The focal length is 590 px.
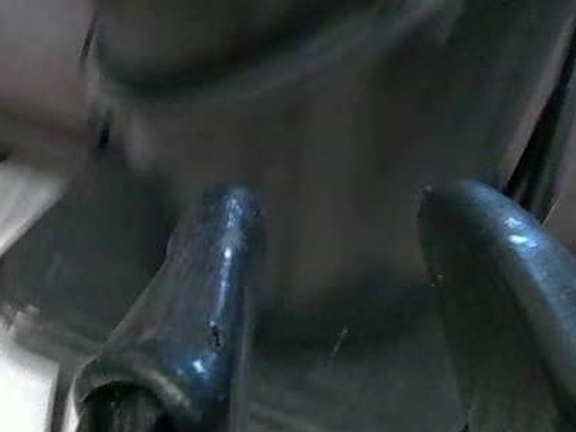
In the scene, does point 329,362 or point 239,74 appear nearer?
point 239,74

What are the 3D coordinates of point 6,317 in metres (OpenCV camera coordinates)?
(-0.218, 0.079, 0.447)

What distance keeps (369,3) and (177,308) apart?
184 millimetres

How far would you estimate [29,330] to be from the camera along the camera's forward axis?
0.445m

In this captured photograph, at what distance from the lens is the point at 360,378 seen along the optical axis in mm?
409

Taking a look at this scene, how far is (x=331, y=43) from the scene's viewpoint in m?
0.232

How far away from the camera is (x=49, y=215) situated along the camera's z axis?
498mm

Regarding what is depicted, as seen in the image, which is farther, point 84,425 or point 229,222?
point 229,222

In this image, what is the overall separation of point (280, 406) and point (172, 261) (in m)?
0.347

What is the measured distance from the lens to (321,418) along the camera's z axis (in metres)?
0.394

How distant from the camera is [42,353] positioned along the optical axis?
0.458 metres

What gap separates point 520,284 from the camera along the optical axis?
0.071 metres

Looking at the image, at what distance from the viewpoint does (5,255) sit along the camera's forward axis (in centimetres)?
46.7

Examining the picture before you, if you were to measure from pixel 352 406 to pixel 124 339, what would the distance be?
0.359m

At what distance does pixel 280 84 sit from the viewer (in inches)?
9.99

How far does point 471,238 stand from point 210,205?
36 millimetres

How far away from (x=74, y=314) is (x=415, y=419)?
25.0 cm

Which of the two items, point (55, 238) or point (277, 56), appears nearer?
point (277, 56)

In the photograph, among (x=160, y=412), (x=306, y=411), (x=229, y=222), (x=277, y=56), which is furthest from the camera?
(x=306, y=411)

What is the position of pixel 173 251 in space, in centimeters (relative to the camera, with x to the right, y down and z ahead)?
(-1.5, 0.4, 7.5)

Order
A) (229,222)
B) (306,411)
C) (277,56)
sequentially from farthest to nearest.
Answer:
(306,411) > (277,56) > (229,222)

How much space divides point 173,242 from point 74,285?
0.403 m

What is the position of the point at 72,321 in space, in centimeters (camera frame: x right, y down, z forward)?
(-15.9, 7.8, 42.9)
